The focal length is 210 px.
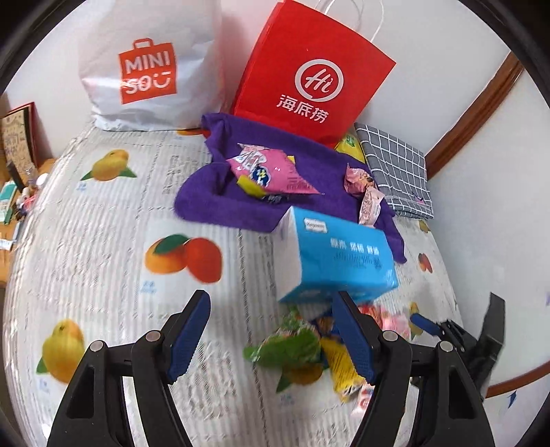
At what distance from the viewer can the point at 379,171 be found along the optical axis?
0.412m

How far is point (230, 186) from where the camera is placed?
0.890 feet

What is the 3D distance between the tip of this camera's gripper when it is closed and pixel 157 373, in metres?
0.087

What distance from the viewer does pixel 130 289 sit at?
16.3 centimetres

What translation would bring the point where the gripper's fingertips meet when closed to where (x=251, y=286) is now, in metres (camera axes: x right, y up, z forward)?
(-0.021, -0.015, 0.087)

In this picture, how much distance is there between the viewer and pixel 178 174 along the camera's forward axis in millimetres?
251

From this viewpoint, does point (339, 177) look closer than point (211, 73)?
No

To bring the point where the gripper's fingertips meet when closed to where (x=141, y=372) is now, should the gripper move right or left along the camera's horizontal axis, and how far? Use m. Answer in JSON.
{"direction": "left", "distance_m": 0.044}

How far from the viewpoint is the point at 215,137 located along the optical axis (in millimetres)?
270

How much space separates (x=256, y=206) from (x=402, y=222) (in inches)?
15.70

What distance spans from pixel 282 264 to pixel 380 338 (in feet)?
0.505

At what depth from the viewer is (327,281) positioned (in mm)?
190

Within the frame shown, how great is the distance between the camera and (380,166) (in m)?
0.420

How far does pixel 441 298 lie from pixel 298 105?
1.680 ft

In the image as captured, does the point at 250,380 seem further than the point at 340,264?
No

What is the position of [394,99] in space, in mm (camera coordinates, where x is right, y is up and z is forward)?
(327, 368, 398)

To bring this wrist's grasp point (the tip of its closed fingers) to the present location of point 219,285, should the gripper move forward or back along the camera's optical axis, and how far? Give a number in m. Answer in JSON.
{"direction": "forward", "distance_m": 0.073}

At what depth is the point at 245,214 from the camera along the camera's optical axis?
0.230 m

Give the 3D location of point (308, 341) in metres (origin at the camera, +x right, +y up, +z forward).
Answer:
(0.030, -0.083, 0.155)

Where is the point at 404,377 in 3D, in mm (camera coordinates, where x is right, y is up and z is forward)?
(44, -46, 49)

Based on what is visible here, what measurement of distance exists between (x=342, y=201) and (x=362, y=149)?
0.602 feet

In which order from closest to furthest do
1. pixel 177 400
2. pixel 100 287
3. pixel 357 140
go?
1. pixel 177 400
2. pixel 100 287
3. pixel 357 140

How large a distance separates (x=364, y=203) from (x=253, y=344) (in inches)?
10.96

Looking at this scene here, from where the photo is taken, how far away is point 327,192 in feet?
1.172

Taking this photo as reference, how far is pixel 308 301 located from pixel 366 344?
157 mm

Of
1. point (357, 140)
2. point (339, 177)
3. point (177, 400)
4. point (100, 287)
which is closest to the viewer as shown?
point (177, 400)

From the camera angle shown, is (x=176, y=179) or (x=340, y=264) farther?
(x=176, y=179)
